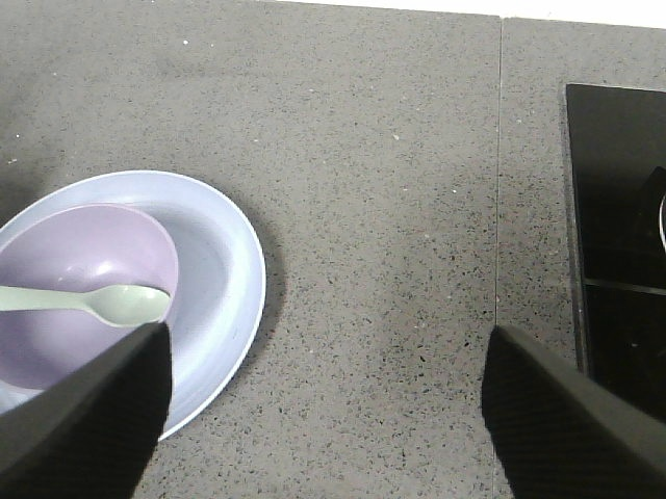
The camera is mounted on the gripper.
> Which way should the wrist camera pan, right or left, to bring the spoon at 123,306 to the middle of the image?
left
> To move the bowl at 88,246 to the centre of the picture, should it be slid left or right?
right
